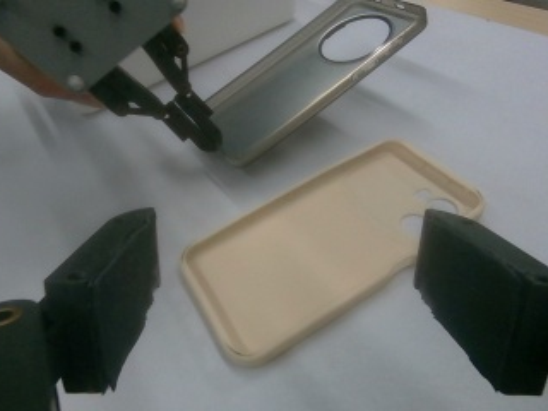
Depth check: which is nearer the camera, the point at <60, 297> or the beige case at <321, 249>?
the point at <60, 297>
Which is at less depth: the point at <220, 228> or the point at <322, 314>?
the point at <322, 314>
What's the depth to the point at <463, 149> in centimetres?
26.0 cm
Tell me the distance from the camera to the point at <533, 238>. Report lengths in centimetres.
20.9 cm
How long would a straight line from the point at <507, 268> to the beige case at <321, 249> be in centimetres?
14.8 cm
